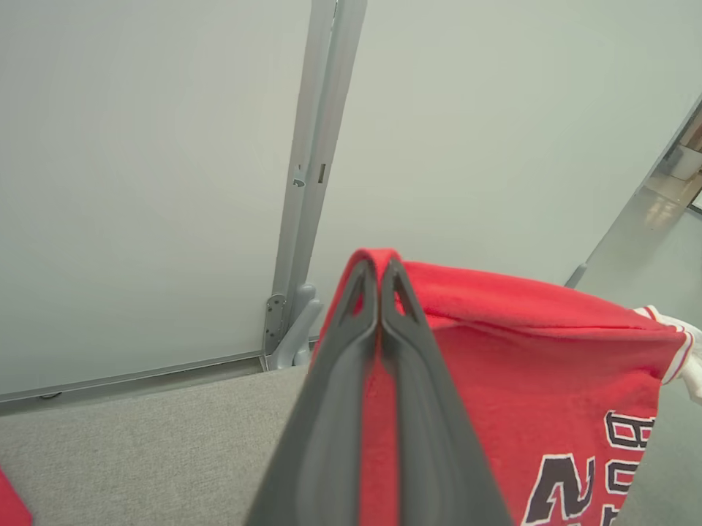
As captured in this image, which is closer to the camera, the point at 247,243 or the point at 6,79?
the point at 6,79

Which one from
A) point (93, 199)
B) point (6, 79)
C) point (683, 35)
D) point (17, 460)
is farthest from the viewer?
point (683, 35)

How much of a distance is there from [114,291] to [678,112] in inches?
51.89

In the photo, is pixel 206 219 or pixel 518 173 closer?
pixel 206 219

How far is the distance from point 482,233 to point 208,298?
618 millimetres

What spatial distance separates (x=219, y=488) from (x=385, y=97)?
53.2 cm

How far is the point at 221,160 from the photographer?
19.62 inches

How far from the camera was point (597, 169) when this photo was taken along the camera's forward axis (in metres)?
0.867

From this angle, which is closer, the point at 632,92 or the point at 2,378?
the point at 2,378

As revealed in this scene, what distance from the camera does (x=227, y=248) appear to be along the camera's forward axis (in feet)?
1.941

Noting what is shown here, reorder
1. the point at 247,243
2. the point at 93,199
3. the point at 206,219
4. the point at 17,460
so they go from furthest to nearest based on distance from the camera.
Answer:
the point at 247,243, the point at 206,219, the point at 93,199, the point at 17,460

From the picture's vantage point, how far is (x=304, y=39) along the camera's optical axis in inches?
17.40

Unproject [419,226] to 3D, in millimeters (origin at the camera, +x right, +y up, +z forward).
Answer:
(146, 77, 752)

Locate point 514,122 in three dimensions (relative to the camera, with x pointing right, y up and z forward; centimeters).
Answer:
(31.8, 27.4, 67.1)

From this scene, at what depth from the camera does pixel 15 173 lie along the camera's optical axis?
1.355 ft

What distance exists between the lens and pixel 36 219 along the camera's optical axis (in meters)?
0.454

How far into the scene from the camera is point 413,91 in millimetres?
556

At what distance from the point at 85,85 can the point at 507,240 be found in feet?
2.867

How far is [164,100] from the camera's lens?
42.6cm

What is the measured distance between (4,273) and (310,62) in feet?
1.633

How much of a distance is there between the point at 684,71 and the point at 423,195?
720mm

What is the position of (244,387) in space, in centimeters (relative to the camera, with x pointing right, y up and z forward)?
(-11.3, -13.4, 39.1)

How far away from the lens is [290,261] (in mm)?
660
